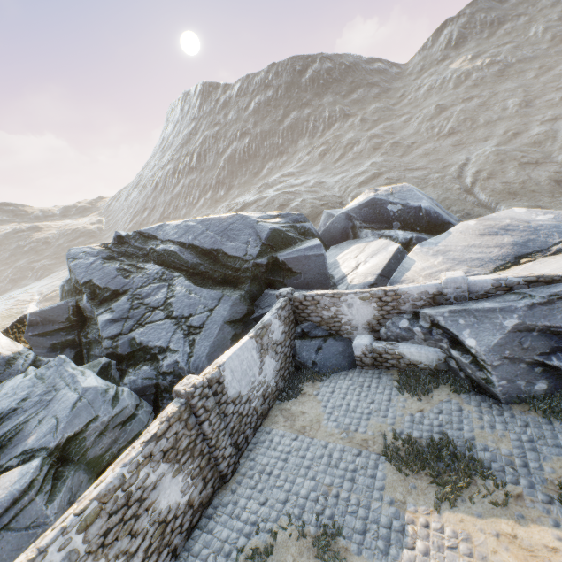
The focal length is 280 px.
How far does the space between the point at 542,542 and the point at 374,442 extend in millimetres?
3599

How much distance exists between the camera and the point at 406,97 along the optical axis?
223 ft

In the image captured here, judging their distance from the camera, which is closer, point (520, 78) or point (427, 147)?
point (427, 147)

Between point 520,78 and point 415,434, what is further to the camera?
point 520,78

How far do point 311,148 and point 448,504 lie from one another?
70276 millimetres

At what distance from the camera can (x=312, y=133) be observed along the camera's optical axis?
72.4 meters

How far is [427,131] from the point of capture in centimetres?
5046

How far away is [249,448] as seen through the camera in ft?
29.8

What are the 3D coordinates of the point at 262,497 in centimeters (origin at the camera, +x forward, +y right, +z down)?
(749, -49, 574)

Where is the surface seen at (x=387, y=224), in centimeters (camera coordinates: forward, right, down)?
(1839, 688, -368)

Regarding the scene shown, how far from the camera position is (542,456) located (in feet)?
22.1

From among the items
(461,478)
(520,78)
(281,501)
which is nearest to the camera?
(461,478)

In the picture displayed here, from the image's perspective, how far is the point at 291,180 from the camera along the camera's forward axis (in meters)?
54.5

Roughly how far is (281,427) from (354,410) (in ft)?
8.30

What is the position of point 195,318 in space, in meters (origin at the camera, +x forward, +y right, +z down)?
(12.06, -3.66, 1.58)

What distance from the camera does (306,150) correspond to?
6824 centimetres

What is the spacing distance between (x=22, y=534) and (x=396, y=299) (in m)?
12.3

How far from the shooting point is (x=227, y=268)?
585 inches

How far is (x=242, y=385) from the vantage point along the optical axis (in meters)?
9.13

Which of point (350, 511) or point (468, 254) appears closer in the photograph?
point (350, 511)

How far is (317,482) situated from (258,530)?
177 cm

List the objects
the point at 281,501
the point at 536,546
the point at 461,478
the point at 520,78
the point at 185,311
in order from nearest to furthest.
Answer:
the point at 536,546 → the point at 461,478 → the point at 281,501 → the point at 185,311 → the point at 520,78

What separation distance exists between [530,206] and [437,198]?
313 inches
